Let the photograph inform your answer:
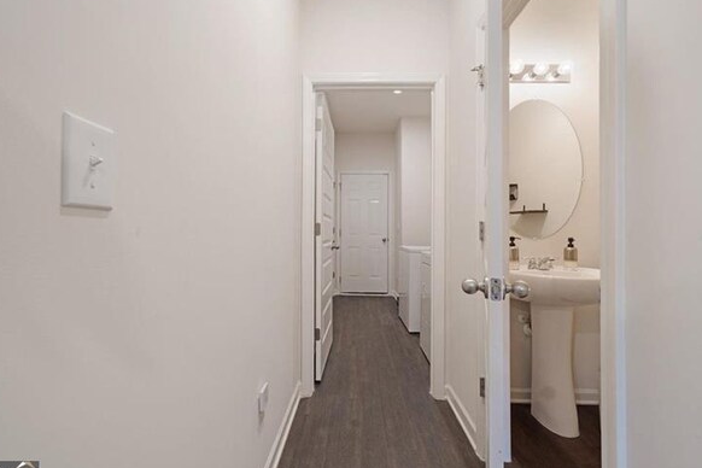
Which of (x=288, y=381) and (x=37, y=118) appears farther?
(x=288, y=381)

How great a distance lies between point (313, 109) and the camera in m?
2.29

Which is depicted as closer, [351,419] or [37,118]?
[37,118]

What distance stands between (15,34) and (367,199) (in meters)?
5.49

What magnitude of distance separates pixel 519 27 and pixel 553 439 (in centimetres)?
247

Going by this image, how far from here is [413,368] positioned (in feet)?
8.74

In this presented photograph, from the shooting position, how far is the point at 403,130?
4880 millimetres

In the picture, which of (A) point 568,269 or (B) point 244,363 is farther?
(A) point 568,269

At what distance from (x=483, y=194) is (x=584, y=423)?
4.75 ft

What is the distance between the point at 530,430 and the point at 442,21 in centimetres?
256

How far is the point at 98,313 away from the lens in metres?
0.51

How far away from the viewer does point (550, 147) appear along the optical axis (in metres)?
2.22

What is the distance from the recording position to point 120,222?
0.56 meters

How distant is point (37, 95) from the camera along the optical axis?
407 millimetres

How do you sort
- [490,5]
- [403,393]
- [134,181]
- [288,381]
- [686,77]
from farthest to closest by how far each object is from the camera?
1. [403,393]
2. [288,381]
3. [490,5]
4. [686,77]
5. [134,181]

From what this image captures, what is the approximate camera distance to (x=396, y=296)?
17.9 feet

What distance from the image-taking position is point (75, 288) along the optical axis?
1.53ft

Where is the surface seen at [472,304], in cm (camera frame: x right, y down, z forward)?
(64, 37, 179)

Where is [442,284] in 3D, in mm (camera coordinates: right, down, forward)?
(602, 330, 2241)

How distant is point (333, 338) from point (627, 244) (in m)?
2.79

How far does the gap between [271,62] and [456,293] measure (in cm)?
162

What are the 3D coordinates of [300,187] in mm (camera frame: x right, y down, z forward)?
(-335, -311, 2260)

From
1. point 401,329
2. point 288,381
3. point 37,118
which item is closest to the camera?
point 37,118
